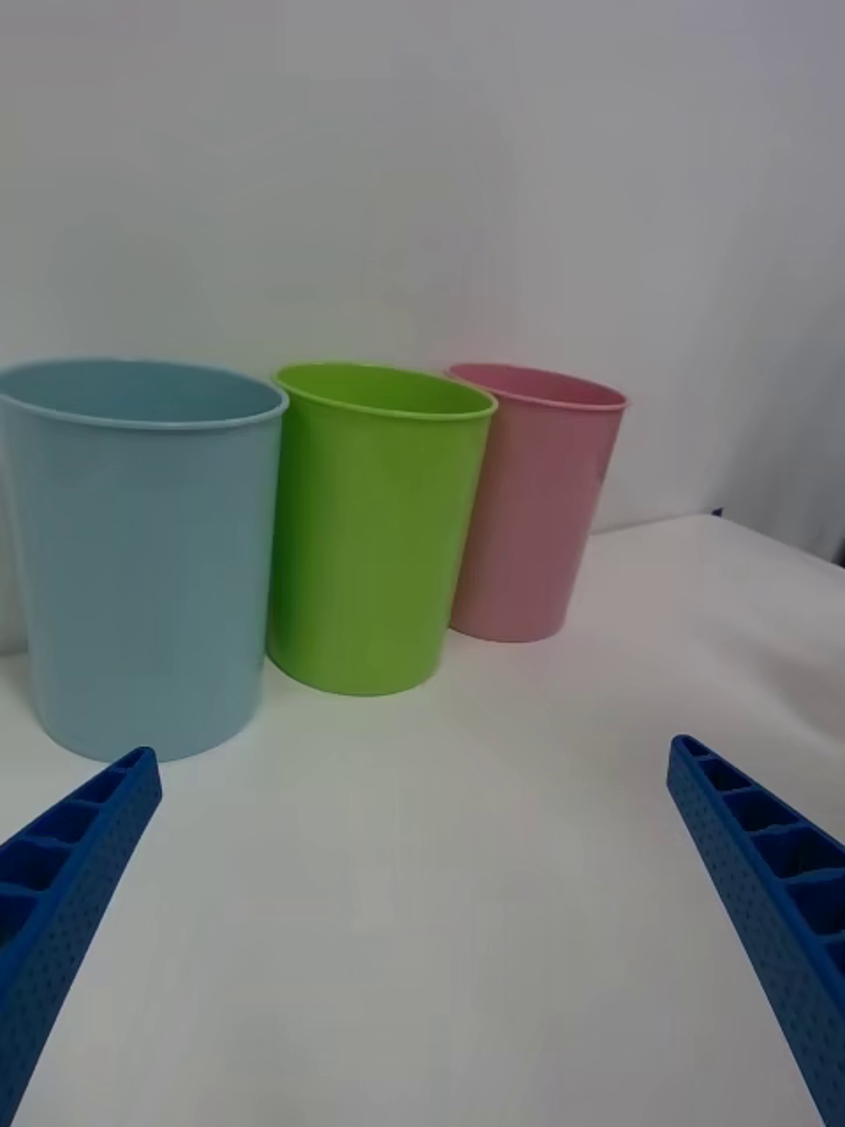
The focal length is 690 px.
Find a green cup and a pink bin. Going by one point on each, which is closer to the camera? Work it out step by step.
Green cup: pixel (368, 529), depth ≈ 47.5 cm
Pink bin: pixel (529, 504), depth ≈ 58.5 cm
Comparison: 47.5 < 58.5
Closer: green cup
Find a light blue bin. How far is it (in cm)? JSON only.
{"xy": [132, 557], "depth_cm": 37.9}
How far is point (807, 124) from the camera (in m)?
0.83
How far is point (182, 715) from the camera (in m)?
0.43
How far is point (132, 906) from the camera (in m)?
0.34
